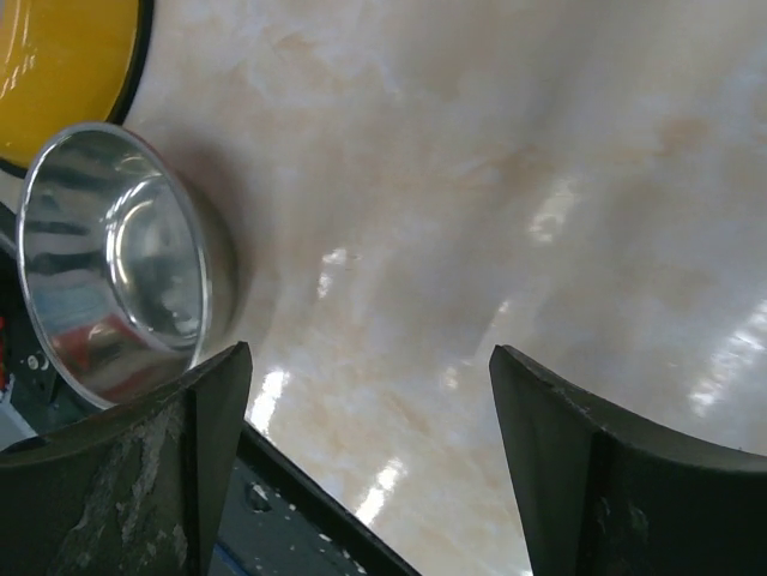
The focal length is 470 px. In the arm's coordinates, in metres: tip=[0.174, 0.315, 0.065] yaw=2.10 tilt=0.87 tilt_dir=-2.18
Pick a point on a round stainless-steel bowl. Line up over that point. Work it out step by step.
Round stainless-steel bowl: pixel (126, 255)
Spot straight below the gripper: (430, 327)
Error right in the image ~ -0.189 m
Error up in the image ~ 0.027 m
Image right, in the arm's axes = (cos(yaw), sin(yaw)) = (cos(2.10), sin(2.10)) = (-0.505, 0.863)
Image up, in the arm's axes = (-sin(yaw), cos(yaw)) = (-0.863, -0.505)
Move = error right * image right + error up * image up = -0.189 * (-0.505, 0.863) + 0.027 * (-0.863, -0.505) = (0.072, -0.177) m
Target = tip + move = (0.174, 0.315) + (0.072, -0.177) = (0.246, 0.138) m
Distance to move = sqrt(0.072**2 + (-0.177)**2) = 0.191 m
Lined up to begin with (within 0.02 m)? 0.191 >= 0.02, so no
